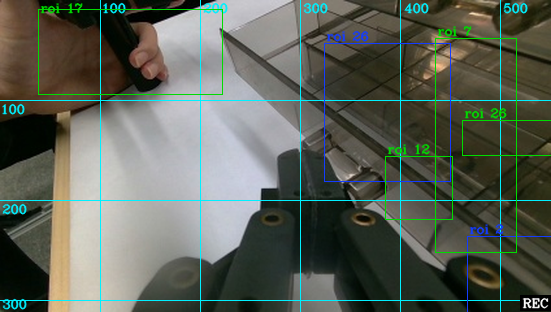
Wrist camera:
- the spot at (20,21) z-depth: 189 mm.
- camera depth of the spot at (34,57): 210 mm.
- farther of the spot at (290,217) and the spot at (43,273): The spot at (43,273).
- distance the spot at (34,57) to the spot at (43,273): 321 mm.
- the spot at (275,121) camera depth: 200 mm.
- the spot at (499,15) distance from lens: 80 mm.
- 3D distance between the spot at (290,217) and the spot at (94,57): 264 mm.
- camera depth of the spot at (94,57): 249 mm.
